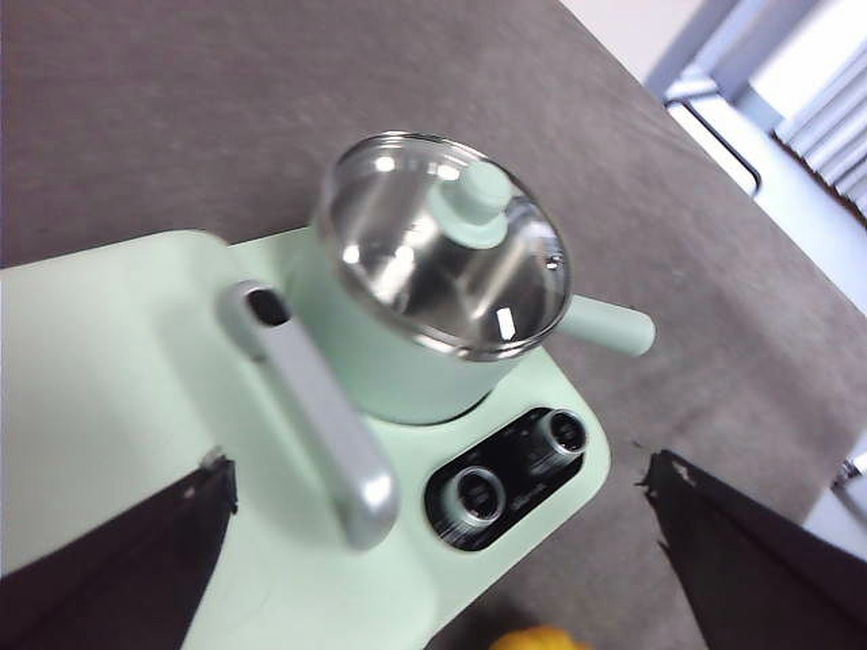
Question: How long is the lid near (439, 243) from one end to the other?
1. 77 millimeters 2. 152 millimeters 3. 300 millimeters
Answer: 2

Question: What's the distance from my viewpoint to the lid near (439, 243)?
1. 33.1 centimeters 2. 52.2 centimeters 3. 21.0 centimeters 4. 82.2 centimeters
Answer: 1

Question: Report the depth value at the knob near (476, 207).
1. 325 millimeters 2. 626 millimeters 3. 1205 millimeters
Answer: 1

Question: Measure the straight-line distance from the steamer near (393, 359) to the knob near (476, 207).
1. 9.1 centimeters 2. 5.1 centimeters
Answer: 1

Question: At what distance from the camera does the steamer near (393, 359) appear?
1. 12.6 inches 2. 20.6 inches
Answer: 1

